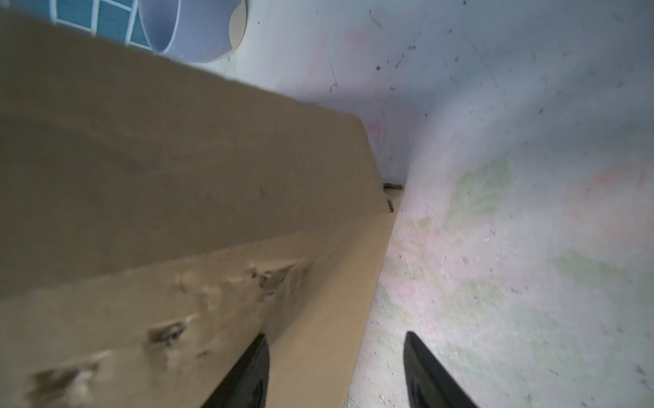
what depth is the spot at (402,115) at Maybe 17.6 cm.
camera to the lavender cup at (191,30) distance pls Maybe 23.4 cm.
How far from the camera would you say the spot at (555,365) is? The depth is 13.3 cm.
What's the depth of the spot at (264,388) in this frame? Around 8.5 cm.
